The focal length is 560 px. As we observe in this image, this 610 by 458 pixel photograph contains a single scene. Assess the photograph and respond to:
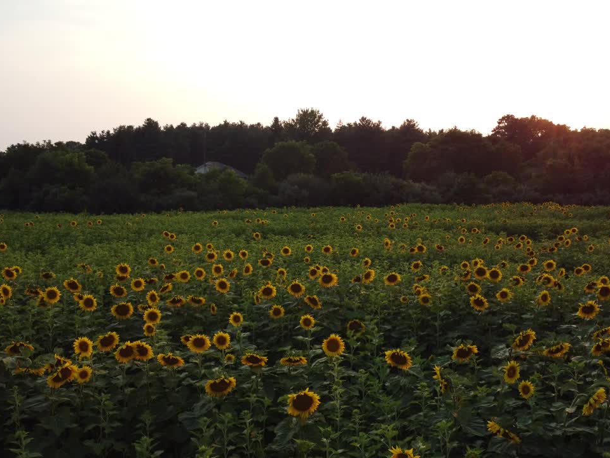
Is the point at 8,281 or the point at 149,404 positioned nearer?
the point at 149,404

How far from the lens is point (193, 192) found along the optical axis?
28024mm

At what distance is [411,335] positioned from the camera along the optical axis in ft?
17.2

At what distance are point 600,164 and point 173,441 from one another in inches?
1283

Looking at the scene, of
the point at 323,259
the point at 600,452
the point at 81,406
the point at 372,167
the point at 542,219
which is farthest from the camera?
the point at 372,167

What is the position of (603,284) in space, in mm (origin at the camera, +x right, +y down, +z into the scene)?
(2694, 496, 5013)

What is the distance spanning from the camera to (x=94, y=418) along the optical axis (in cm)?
361

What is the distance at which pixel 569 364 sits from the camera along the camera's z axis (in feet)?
12.5

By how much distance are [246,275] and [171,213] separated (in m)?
17.1

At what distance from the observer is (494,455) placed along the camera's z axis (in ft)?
10.0

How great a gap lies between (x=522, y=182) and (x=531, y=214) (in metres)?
16.0

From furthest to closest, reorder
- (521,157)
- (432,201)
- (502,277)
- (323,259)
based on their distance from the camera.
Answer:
(521,157)
(432,201)
(323,259)
(502,277)

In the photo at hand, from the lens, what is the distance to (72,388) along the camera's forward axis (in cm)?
372

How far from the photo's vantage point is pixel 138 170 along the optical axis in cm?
3042

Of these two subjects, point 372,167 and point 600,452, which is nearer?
point 600,452

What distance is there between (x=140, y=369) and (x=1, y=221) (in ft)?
50.9

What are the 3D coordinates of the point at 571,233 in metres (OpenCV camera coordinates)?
(5.46, 0.08, 11.38)

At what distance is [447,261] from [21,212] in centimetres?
2118

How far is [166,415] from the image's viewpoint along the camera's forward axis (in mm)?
3596

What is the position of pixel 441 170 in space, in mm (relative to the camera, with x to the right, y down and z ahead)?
(9854, -4249, 40214)

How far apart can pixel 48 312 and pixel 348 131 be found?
60408mm

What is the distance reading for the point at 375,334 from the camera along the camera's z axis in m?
4.43

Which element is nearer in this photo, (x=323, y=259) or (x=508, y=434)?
(x=508, y=434)
